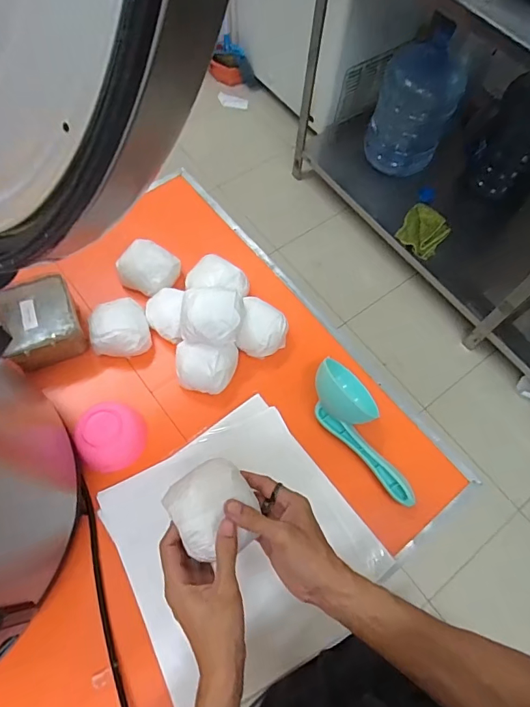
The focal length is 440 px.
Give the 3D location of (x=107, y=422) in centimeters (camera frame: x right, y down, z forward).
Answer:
(-19.0, 8.4, 53.6)

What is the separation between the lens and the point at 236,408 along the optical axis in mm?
615

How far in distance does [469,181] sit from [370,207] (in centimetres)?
39.1

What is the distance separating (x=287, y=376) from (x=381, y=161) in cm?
128.6

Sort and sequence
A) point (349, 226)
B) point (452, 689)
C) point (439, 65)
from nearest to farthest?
1. point (452, 689)
2. point (439, 65)
3. point (349, 226)

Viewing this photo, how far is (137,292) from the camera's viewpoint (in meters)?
0.661

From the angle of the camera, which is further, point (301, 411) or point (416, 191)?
point (416, 191)

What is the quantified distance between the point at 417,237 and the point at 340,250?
40.4cm

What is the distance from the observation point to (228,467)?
420mm

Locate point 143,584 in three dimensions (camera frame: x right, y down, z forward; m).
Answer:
(-0.140, 0.265, 0.509)

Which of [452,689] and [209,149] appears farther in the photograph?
[209,149]

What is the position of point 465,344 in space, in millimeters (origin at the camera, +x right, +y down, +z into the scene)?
(675, -30, 1488)

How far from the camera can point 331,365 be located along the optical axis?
0.583 m

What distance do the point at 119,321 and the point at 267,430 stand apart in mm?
250

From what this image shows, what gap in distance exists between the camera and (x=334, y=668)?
428mm

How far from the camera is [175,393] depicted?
623mm

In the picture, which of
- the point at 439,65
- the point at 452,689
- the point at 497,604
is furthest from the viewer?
the point at 439,65

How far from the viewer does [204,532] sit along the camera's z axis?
396 mm

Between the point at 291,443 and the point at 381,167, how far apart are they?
137.8cm

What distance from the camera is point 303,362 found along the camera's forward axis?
0.635 meters

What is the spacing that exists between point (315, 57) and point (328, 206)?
0.525 metres

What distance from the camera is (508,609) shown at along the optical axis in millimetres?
1176

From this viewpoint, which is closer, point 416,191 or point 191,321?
point 191,321
